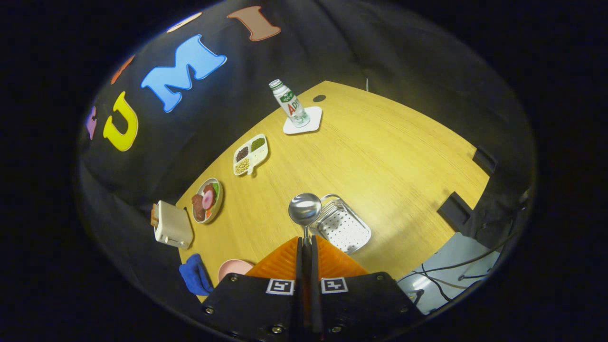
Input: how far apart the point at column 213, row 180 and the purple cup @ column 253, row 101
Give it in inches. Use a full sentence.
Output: I don't see the purple cup anywhere in the frame.
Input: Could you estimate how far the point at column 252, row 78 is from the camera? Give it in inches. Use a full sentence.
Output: From the lens, the point at column 252, row 78 is about 20.7 inches away.
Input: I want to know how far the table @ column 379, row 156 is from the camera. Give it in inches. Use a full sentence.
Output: Measured from the camera, the table @ column 379, row 156 is 13.1 inches away.
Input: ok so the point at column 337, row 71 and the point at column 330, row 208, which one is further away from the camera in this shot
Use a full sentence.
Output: Looking at the point at column 337, row 71 and the point at column 330, row 208, the one further back is the point at column 337, row 71.
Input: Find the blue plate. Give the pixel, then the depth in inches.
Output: I don't see any blue plate in this image.
